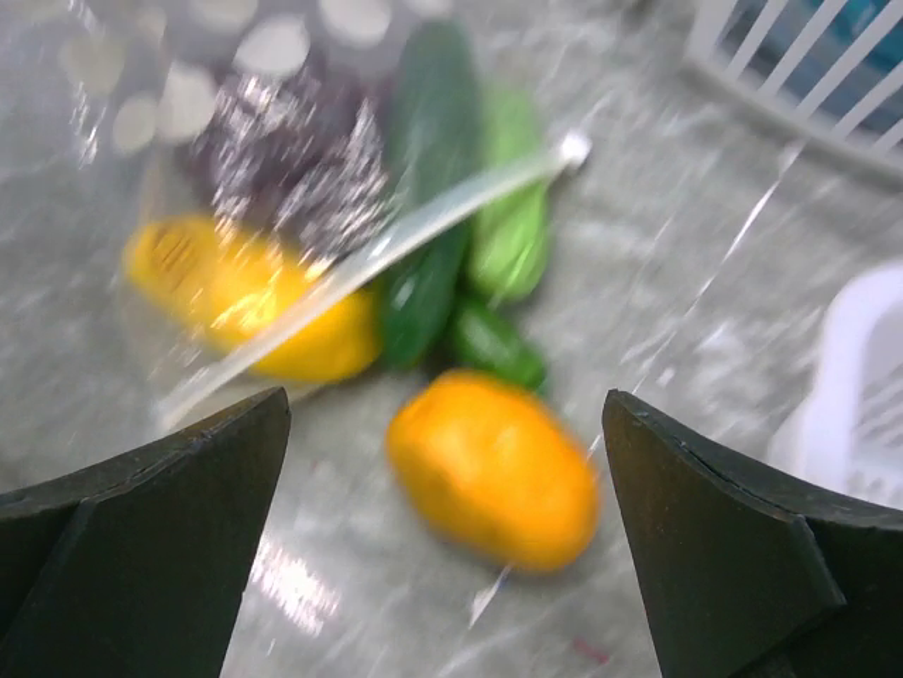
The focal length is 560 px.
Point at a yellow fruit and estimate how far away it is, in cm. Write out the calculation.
Position in the image: (484, 462)
Edge pixels: (418, 397), (577, 555)
Apparent size = sqrt((577 - 418)^2 + (555 - 397)^2) = 224 px
Physical size ≈ 8.6 cm
Depth = focal length * physical size / apparent size = 560 * 8.6 / 224 = 21.5 cm
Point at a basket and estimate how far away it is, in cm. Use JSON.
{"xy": [813, 64], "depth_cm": 27.8}
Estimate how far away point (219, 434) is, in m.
0.111
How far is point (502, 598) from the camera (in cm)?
24.0
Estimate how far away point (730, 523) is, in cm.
8.0
